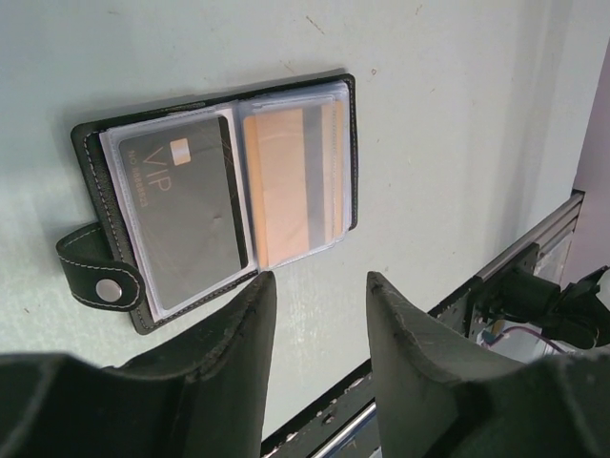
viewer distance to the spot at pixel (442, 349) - 7.6 centimeters
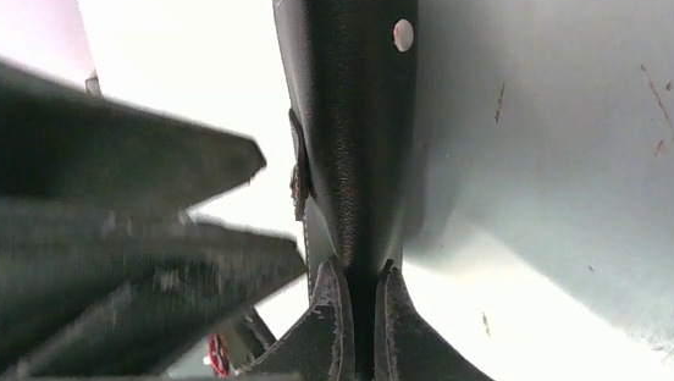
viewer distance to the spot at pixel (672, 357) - 11.0 centimeters
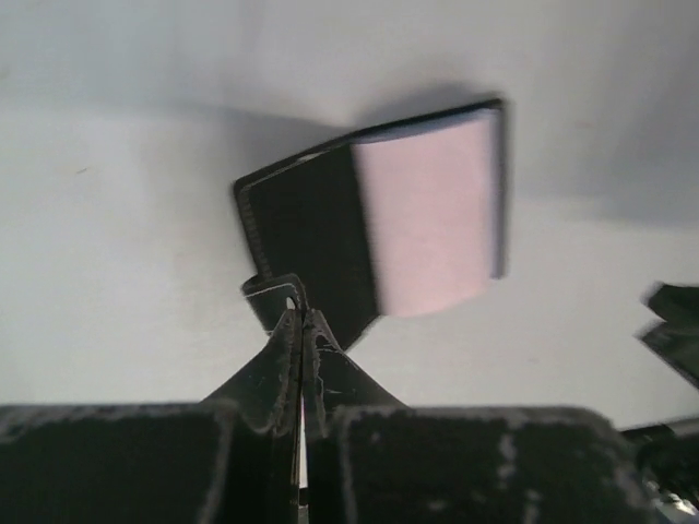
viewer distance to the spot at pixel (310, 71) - 20.7 centimeters
